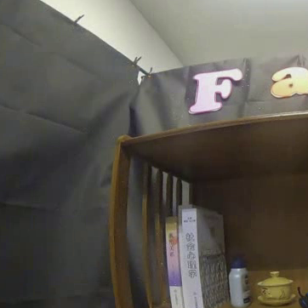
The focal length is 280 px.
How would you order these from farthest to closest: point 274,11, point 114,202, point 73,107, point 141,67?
point 274,11 → point 141,67 → point 73,107 → point 114,202

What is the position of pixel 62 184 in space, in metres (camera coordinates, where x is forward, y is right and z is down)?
(1.111, -0.388, 0.110)

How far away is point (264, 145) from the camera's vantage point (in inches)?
20.21

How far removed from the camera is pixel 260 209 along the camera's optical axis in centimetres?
68.3

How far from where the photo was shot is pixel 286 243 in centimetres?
60.8

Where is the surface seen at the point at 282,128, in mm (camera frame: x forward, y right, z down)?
(433, 210, -54)

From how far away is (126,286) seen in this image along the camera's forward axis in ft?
1.469

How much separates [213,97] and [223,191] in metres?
0.854

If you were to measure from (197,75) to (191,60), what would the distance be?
66.93 inches

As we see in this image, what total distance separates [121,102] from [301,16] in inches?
74.00

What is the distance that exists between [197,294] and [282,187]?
39.6 centimetres

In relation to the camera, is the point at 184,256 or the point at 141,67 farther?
the point at 141,67

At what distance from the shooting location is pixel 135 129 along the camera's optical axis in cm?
151.6

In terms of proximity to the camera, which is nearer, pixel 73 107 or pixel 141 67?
pixel 73 107

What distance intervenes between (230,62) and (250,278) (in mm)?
1403

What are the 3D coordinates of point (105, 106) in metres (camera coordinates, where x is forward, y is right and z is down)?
(1.453, -0.278, -0.287)

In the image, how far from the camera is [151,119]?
1505mm

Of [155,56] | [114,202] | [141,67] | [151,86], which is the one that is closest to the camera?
[114,202]

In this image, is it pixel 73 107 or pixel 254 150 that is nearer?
pixel 254 150

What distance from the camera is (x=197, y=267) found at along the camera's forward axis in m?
0.507

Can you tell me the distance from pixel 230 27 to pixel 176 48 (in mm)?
672

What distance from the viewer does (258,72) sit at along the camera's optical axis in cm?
145.9

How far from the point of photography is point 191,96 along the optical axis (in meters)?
1.531
